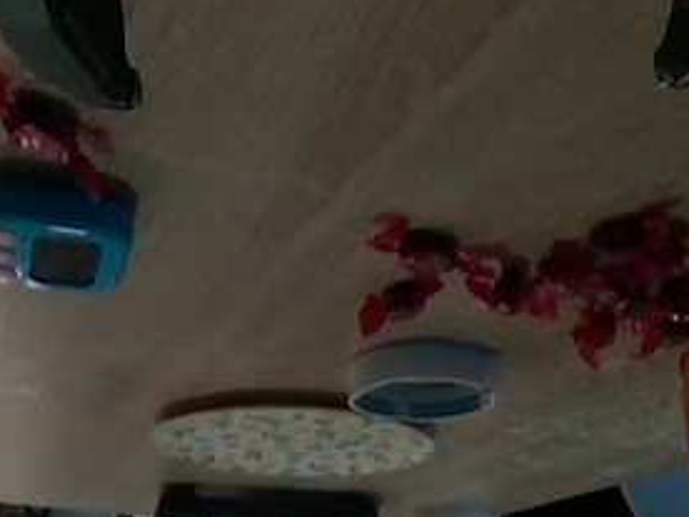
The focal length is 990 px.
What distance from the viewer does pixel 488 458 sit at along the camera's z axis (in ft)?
2.431

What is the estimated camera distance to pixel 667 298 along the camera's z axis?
1.363 ft

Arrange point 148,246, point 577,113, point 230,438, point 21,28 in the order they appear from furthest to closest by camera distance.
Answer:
1. point 230,438
2. point 148,246
3. point 577,113
4. point 21,28

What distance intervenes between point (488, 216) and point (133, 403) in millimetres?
330

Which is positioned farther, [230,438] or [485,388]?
[230,438]

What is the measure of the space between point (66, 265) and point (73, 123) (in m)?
0.079

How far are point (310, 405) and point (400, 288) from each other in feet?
0.621

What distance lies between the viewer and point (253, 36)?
26.2 cm

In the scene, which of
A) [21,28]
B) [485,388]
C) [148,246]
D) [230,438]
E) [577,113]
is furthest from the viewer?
[230,438]

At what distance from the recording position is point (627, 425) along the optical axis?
25.58 inches

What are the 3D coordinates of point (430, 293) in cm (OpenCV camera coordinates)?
(3.5, 1.4, 41.3)

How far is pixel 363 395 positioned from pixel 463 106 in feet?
0.944

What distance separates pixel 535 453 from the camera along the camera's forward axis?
72.2cm

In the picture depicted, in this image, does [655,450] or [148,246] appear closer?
[148,246]

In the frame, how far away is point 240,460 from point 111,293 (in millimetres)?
317

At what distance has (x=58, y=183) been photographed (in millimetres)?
340

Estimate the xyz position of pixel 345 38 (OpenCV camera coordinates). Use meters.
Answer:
(0.000, -0.058, 0.263)

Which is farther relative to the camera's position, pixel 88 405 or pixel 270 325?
pixel 88 405

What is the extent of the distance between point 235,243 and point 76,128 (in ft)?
0.316

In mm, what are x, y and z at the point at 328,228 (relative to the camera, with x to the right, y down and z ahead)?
(-6, -12, 375)

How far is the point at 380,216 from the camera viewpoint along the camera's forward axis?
365 millimetres

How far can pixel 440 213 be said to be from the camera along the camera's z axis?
362 millimetres

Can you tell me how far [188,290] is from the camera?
43.5 centimetres
